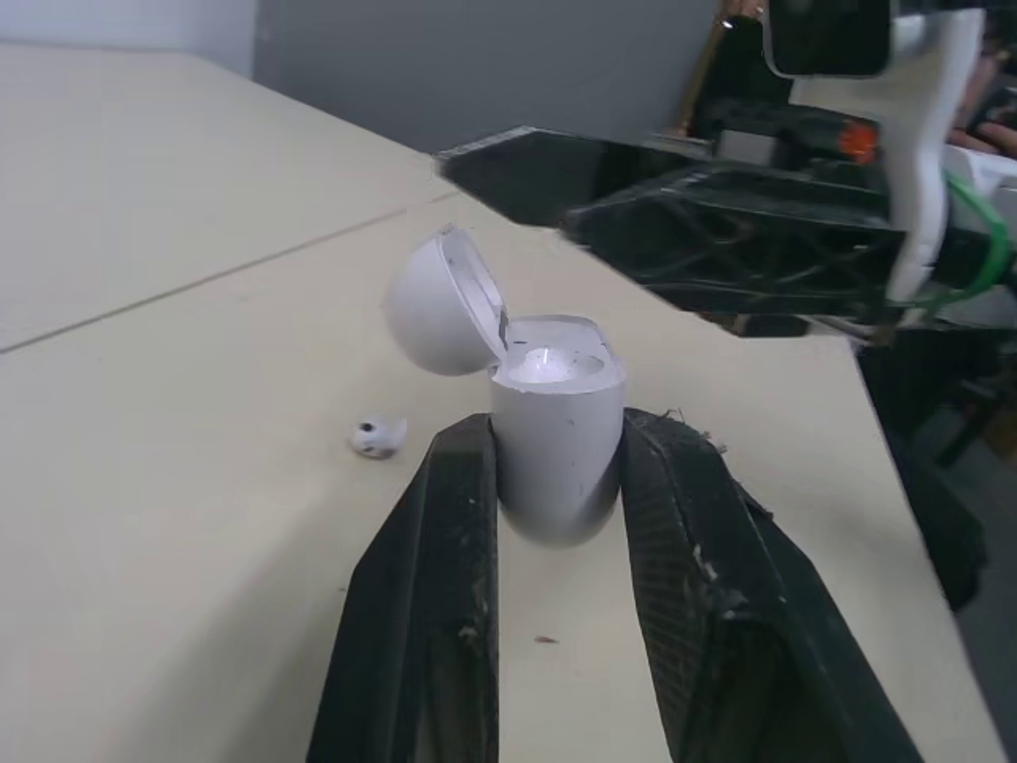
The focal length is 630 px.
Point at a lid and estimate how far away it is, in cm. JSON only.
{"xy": [447, 317], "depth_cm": 8.9}
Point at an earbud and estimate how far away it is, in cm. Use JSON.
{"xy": [375, 437], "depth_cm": 25.1}
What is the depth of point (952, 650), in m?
0.258
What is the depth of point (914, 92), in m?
0.150
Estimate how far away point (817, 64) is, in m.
0.156
